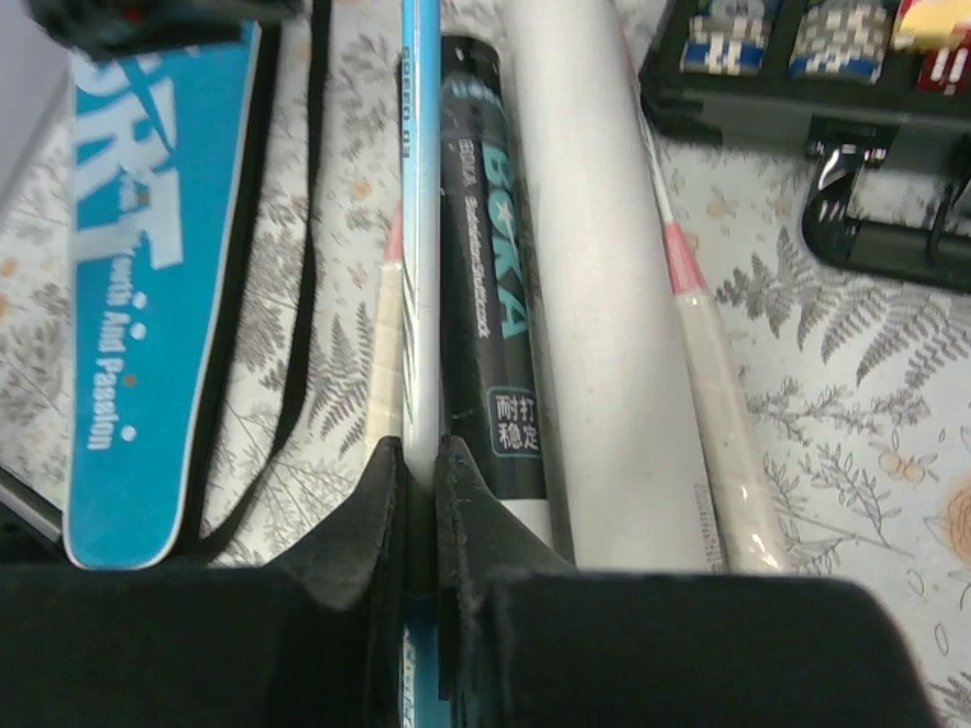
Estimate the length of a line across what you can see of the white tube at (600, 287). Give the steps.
Physical size ≈ 6.0 cm
Edge pixels: (544, 298), (666, 275)
Size in the image = √((666 - 544)² + (298 - 275)²) = 124 px
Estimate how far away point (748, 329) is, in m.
0.348
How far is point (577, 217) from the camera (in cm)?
33.0
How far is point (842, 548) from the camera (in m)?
0.309
